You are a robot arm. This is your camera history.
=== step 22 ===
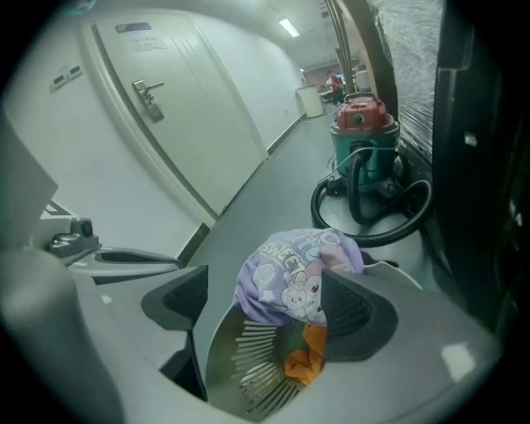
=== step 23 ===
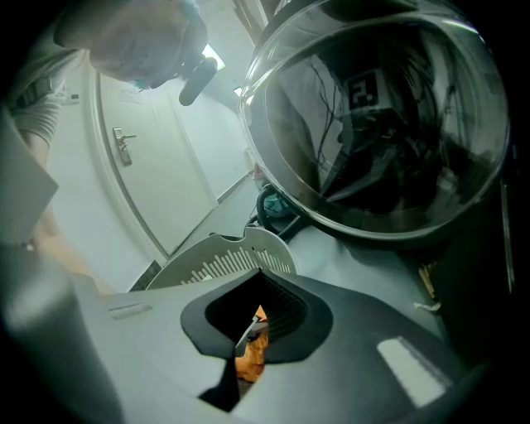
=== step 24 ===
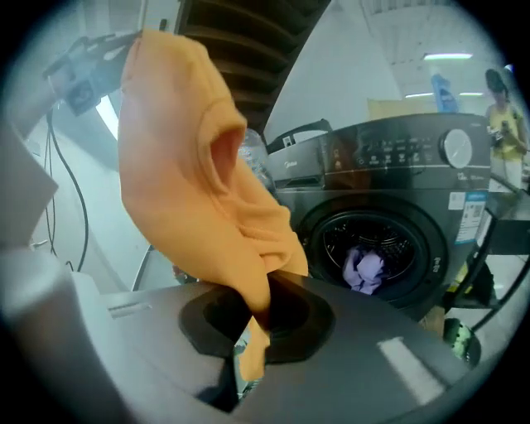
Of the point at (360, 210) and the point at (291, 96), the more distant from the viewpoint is the point at (291, 96).
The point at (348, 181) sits 9.2 inches from the camera.
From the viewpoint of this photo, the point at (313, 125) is 35.0 inches away.
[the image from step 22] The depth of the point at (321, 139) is 48.8 inches.
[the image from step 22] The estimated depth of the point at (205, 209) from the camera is 34.8 inches.
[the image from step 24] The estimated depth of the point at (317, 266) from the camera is 17.6 inches.
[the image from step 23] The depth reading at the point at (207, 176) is 64.6 inches.
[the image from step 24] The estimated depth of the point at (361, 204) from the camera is 9.5 inches.
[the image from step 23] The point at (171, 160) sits 42.0 inches from the camera.
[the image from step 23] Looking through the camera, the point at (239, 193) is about 75.2 inches away.
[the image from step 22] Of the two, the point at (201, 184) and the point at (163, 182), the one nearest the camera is the point at (163, 182).
